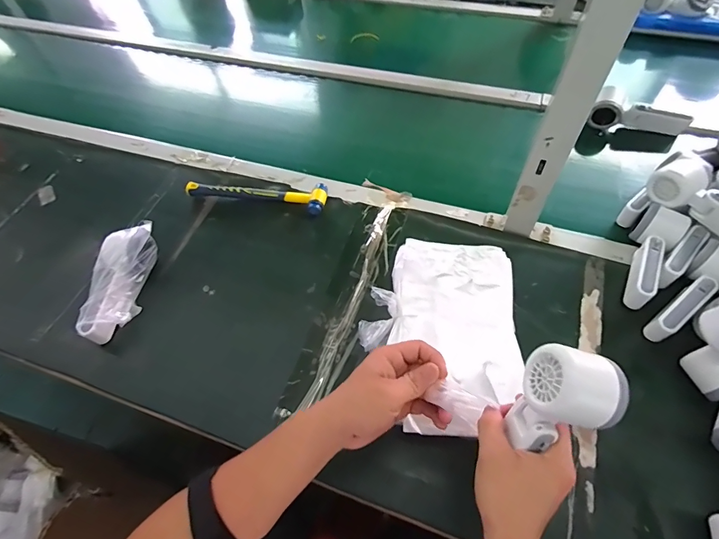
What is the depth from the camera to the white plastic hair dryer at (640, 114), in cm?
71.1
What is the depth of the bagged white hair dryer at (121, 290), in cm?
57.3
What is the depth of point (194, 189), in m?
0.661
